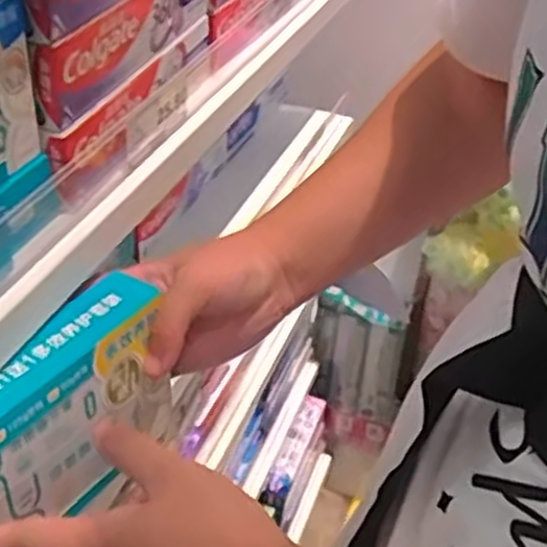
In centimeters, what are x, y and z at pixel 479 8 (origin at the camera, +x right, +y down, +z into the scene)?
(10.9, -14.0, 42.2)

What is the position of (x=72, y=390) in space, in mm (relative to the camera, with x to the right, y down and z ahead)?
(-110, 64, 420)

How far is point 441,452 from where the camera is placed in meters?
0.336

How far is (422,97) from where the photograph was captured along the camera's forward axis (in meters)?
0.508

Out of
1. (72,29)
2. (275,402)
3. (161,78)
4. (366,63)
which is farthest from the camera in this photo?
(275,402)

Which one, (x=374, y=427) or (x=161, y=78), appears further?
(x=374, y=427)

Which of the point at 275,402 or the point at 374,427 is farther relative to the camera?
the point at 374,427

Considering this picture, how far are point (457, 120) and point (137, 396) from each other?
10.48 inches

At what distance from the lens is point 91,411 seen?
44.4cm

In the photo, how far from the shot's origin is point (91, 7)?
43.9 centimetres

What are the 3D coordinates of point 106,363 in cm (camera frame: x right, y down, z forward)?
(-9.6, 5.2, 44.2)

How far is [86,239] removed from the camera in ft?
1.496

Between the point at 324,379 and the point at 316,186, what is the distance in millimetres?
977

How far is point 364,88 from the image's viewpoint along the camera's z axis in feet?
3.548

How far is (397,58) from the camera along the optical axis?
1074mm

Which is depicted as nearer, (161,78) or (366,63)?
(161,78)

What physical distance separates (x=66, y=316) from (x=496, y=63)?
0.893 ft

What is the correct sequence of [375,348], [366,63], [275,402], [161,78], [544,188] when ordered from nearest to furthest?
[544,188] → [161,78] → [366,63] → [275,402] → [375,348]

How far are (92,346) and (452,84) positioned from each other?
0.278 m

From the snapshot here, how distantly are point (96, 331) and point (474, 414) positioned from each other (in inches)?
8.44

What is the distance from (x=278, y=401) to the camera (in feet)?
4.096

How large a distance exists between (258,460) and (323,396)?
27.8 cm

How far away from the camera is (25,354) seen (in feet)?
1.359
